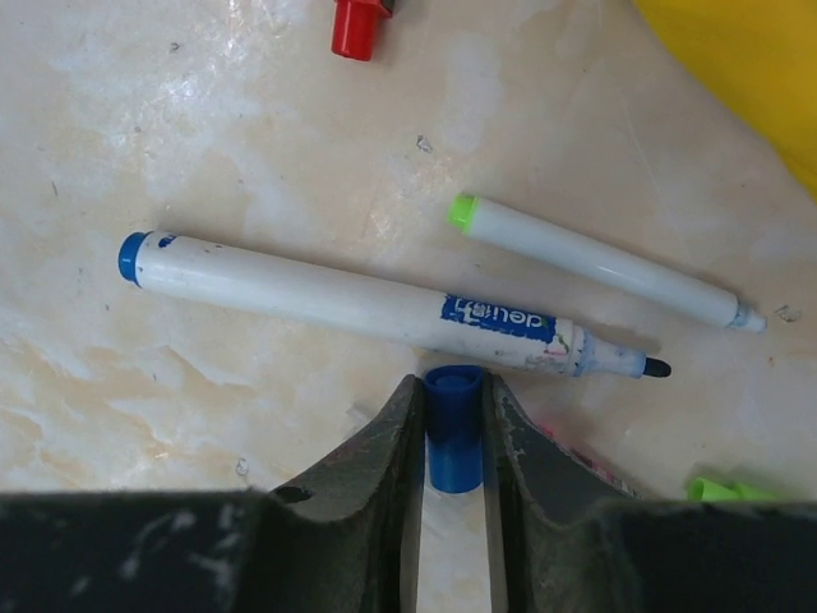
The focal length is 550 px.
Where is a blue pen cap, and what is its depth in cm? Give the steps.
Pixel: (453, 447)
Opposite edges: (453, 365), (453, 493)
Size in the image = 493 − 365 = 128 px
Physical size ≈ 3.4 cm
Depth = focal length × physical size / size in the image = 550 × 3.4 / 128 = 14.6 cm
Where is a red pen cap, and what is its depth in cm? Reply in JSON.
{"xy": [359, 26], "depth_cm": 11.9}
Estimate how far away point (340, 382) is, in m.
0.154
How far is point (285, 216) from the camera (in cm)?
14.1
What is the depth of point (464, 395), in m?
0.137
